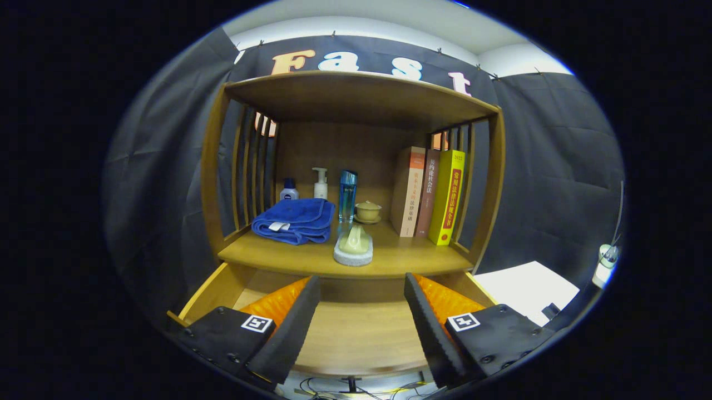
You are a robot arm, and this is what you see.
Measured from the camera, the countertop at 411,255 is 36.8 cm away.
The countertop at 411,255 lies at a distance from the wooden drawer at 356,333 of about 22.0 cm.
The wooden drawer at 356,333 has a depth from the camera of 26.3 cm.
